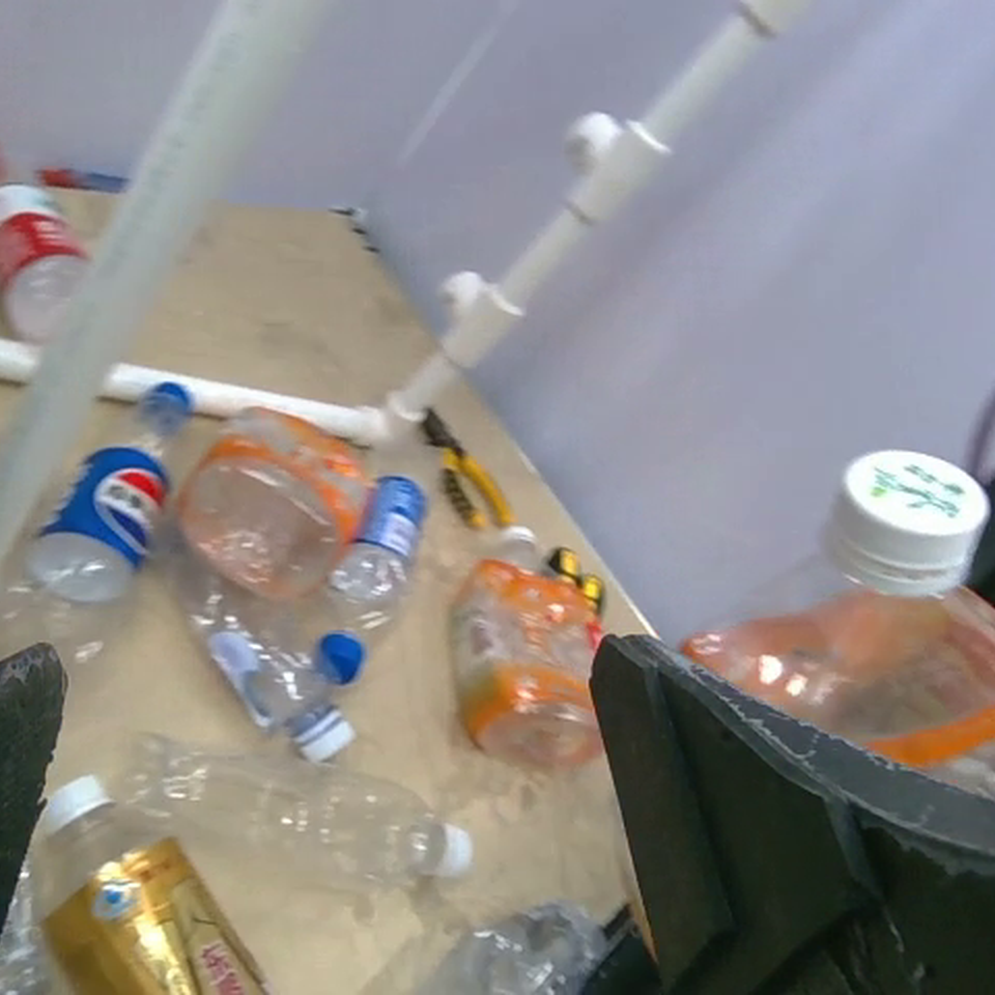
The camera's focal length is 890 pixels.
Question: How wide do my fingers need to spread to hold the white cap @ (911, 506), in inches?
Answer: ~1.2 inches

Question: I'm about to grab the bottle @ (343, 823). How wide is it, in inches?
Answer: ~2.2 inches

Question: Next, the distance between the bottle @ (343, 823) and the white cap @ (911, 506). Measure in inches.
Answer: ~15.8 inches

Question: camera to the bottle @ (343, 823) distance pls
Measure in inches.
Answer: ~20.4 inches

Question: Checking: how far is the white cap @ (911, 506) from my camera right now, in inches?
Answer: ~7.4 inches

